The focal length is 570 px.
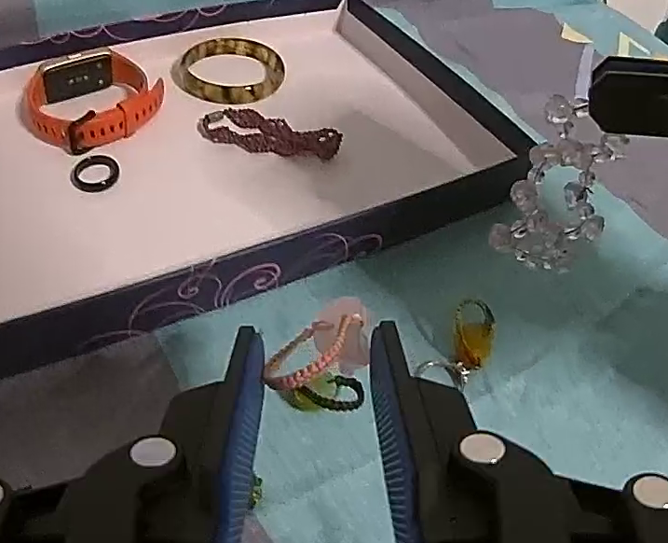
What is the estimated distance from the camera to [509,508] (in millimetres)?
70

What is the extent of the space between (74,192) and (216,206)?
66 mm

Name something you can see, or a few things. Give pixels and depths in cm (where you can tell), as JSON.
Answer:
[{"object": "braided bracelet", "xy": [310, 359]}, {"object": "box", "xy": [159, 303], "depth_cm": 19.3}]

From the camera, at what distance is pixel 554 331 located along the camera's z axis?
234 millimetres

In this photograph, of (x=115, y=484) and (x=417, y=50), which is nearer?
(x=115, y=484)

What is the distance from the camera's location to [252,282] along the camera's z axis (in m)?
0.214

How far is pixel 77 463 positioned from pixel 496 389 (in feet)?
0.501

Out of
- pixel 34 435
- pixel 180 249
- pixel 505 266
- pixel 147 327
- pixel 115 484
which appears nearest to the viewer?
pixel 115 484

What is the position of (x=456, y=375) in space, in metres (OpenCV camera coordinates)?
(0.047, 0.040, 0.214)

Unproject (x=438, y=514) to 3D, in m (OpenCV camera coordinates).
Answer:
(0.015, 0.034, 0.074)

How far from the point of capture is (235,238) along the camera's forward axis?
0.788 ft

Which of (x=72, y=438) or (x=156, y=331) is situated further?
(x=156, y=331)

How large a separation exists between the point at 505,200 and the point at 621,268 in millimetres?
71

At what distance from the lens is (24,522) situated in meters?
0.068

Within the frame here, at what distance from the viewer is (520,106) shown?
1.143 feet

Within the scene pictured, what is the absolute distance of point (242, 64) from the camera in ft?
1.075

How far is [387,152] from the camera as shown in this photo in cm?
29.4

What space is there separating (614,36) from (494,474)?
0.526 metres
